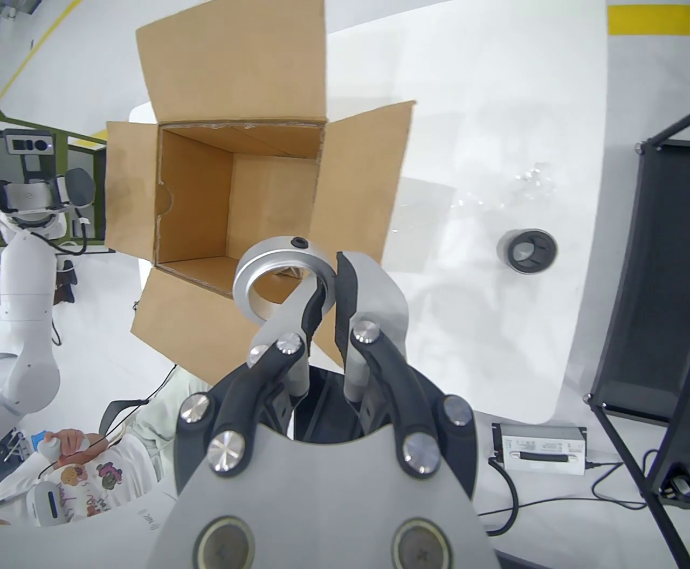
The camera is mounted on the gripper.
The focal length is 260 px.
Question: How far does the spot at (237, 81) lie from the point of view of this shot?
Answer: About 27.9 centimeters

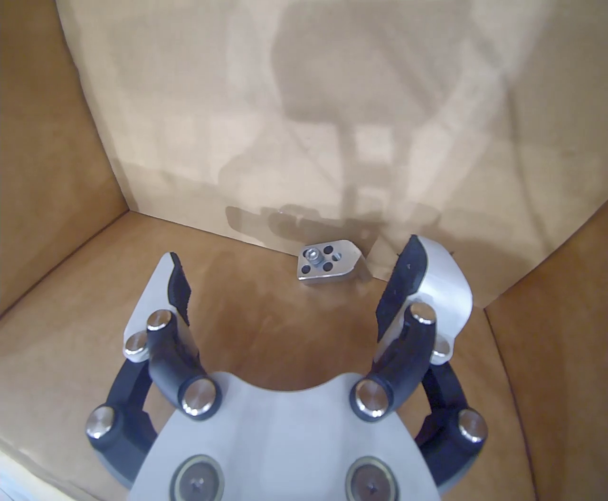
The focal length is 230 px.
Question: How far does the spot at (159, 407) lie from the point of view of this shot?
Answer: About 9.9 centimeters

